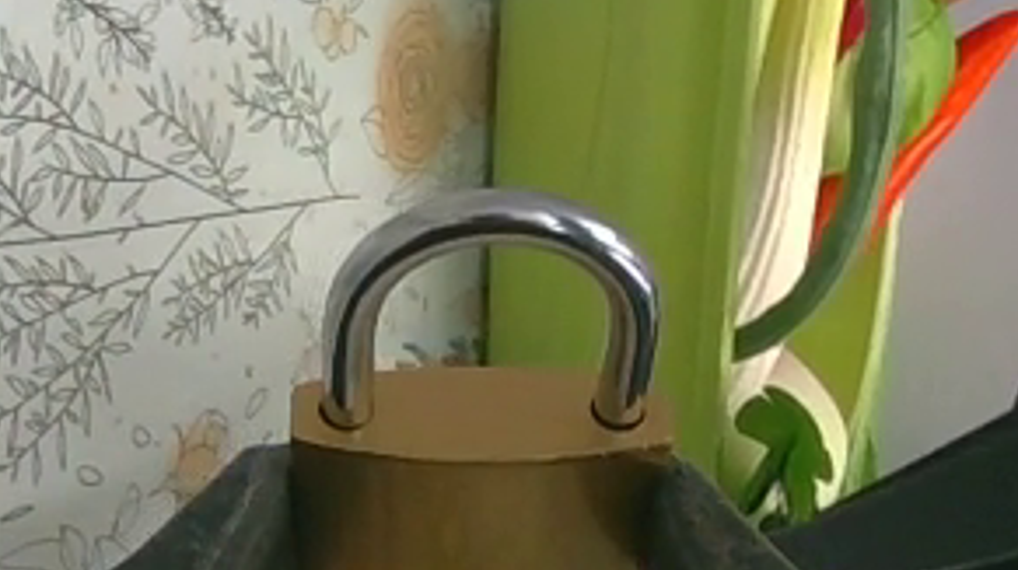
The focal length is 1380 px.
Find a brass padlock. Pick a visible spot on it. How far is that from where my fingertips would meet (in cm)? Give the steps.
Where the fingertips would meet: pixel (474, 490), depth ≈ 14.9 cm
Brass padlock: pixel (477, 498), depth ≈ 13.2 cm
Ahead = object depth - fingertip depth = 13.2 - 14.9 = -1.7 cm
Right of the fingertips ≈ 0.0 cm
Down from the fingertips ≈ -0.1 cm
Total distance = sqrt(ahead^2 + right^2 + down^2) = sqrt((-1.7)^2 + 0.0^2 + (-0.1)^2) = 1.7 cm
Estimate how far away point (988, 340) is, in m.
0.69
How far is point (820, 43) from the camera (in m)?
0.42
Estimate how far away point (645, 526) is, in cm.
13.5
